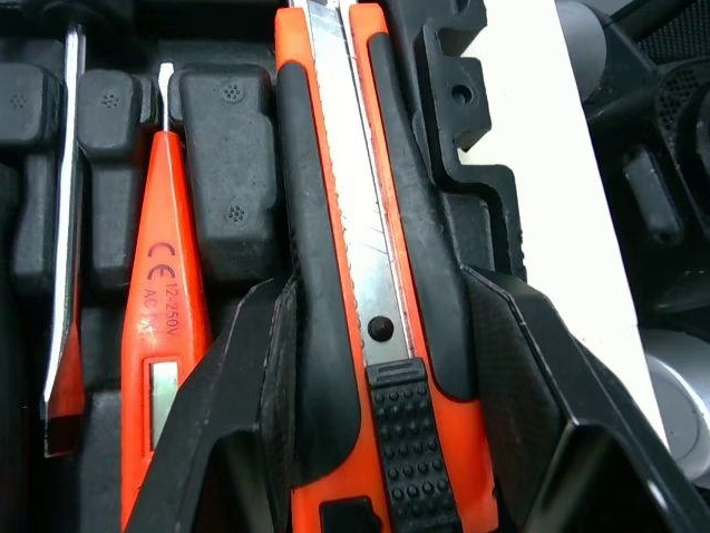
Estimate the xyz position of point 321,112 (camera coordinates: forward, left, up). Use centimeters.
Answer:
(10.4, 0.8, 3.7)

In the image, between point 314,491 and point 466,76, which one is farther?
point 466,76

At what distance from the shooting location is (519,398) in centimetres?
6.7

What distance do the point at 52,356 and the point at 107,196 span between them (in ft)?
0.115

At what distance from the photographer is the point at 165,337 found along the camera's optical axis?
0.089 meters

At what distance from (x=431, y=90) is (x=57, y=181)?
87 millimetres

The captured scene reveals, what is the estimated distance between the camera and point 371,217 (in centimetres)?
10.1

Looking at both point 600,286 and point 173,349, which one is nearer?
point 173,349

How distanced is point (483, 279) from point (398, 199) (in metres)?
0.028

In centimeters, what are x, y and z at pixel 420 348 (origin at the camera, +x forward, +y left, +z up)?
(8.9, -1.3, -1.7)

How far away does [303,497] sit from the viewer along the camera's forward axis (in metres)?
0.079

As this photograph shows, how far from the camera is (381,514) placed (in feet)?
0.258

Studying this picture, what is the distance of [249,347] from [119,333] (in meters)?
0.048

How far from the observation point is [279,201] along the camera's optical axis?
0.100 metres

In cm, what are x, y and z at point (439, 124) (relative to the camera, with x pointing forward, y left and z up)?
(10.1, -2.0, 3.3)

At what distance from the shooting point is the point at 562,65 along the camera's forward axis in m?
0.137

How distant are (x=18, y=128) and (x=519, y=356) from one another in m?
0.111

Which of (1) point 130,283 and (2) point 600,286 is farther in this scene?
(2) point 600,286

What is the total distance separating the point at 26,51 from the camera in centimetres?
10.3

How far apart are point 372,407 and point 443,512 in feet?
0.072

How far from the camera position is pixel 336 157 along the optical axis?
0.103 metres
